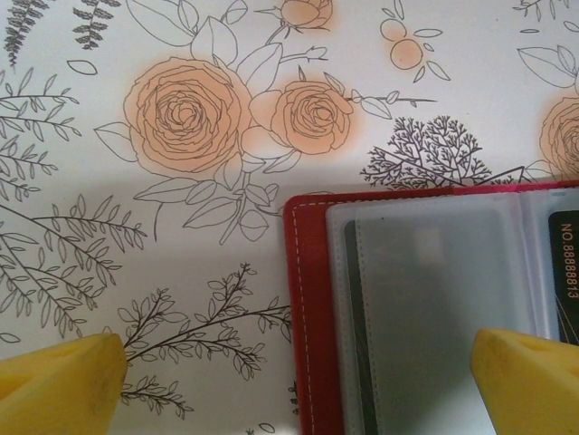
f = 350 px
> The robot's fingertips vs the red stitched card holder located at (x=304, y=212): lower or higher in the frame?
Lower.
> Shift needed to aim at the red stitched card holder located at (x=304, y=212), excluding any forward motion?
0.2 cm right, 2.5 cm up.
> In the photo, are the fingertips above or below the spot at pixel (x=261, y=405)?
Above.
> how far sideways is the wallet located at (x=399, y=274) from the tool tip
3.1 cm right.
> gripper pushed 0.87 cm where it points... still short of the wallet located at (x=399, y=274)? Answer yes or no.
Yes.
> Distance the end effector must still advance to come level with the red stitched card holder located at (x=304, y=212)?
3.0 cm.
